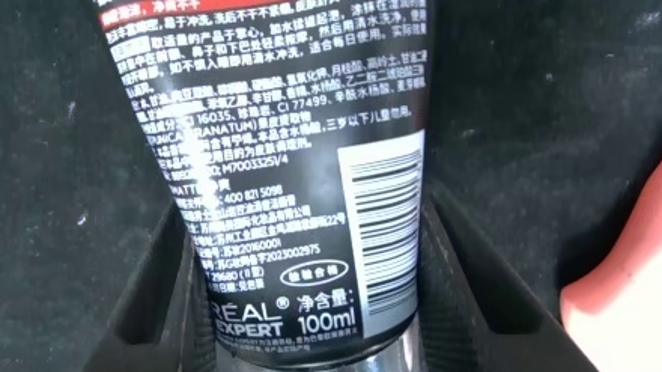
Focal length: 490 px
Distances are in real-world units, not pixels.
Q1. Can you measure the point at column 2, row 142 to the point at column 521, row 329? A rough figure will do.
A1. 0.11 m

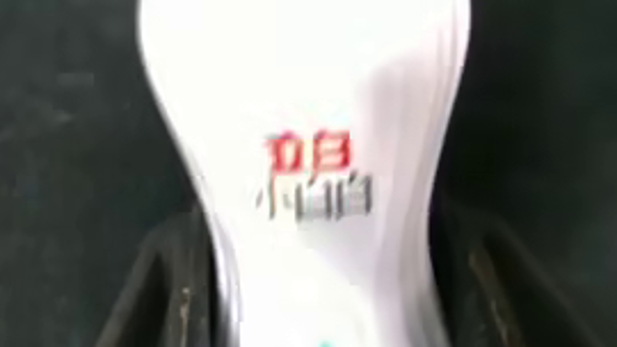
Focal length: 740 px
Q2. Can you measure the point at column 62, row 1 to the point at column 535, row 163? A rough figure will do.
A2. 0.09 m

